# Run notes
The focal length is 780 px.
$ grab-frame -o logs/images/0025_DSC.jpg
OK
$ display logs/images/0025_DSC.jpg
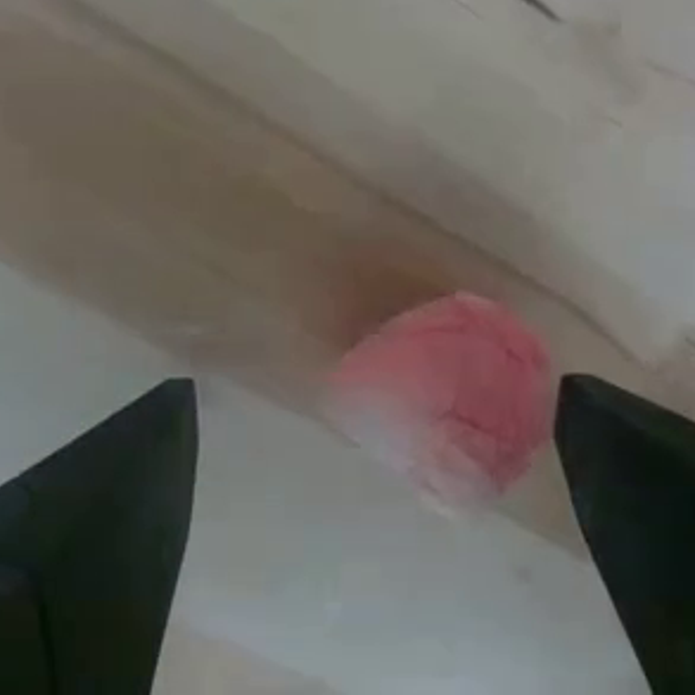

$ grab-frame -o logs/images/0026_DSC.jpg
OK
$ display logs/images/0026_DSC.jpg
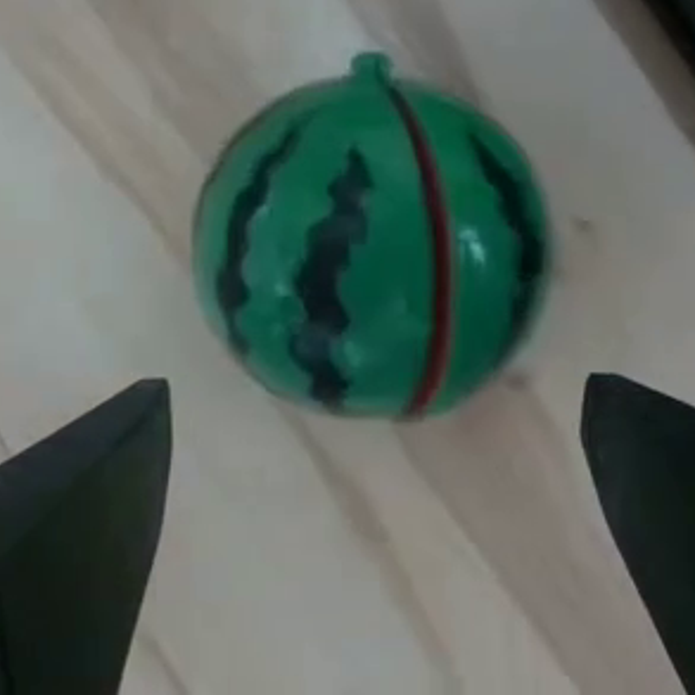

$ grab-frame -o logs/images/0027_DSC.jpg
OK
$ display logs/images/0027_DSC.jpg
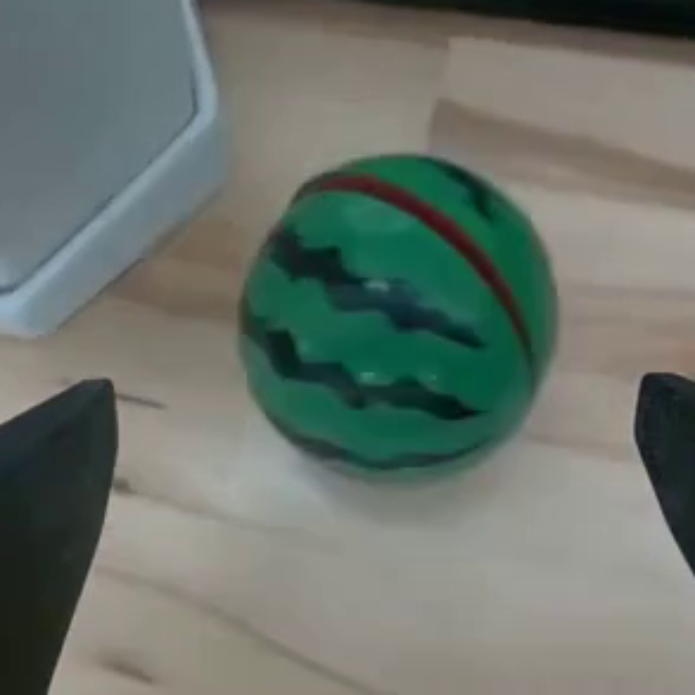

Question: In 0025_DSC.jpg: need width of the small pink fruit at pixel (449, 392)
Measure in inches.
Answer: 1 in

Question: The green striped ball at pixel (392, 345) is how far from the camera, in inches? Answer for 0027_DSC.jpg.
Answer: 5 in

